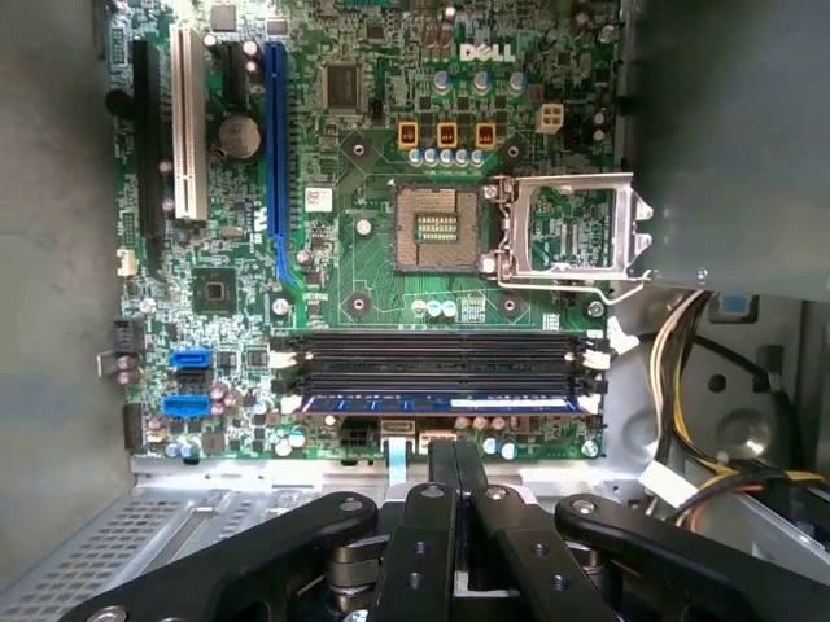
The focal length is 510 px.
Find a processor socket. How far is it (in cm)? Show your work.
Location: (437, 228)
Opposite edges: (437, 188), (437, 270)
Span in pixels = 270 - 188 = 82 px
Actual span ≈ 4.0 cm
Distance = focal length * actual span / span in pixels = 510 * 4.0 / 82 = 24.9 cm
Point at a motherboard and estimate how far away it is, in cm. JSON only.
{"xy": [376, 279], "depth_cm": 25.4}
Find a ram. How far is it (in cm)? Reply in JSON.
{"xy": [440, 403], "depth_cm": 24.2}
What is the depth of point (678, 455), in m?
0.265
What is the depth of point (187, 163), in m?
0.234
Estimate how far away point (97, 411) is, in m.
0.241
